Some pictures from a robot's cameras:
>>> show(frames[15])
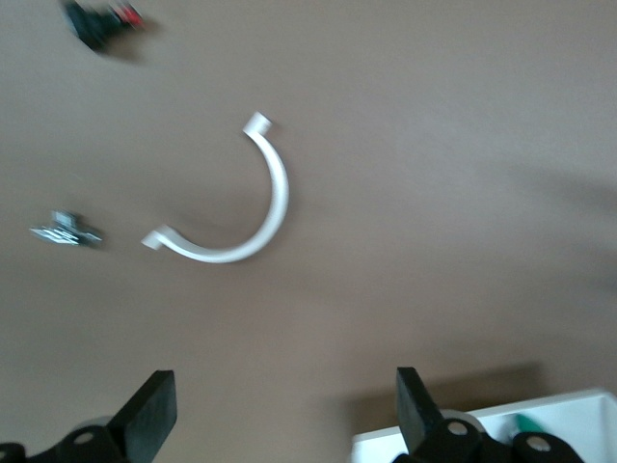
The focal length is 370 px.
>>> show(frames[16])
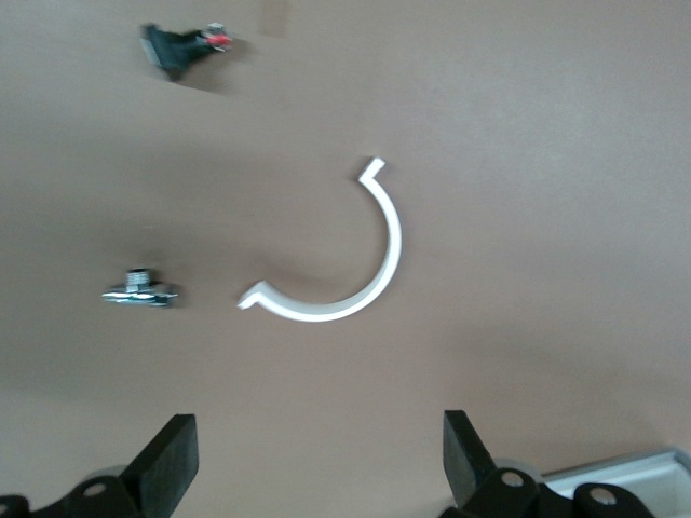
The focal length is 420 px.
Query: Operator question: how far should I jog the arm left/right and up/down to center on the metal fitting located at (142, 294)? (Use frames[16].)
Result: left: 7.6 in; up: 0.4 in
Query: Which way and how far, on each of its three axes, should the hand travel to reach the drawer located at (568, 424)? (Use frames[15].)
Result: right: 12.1 in; down: 7.1 in; forward: 9.9 in
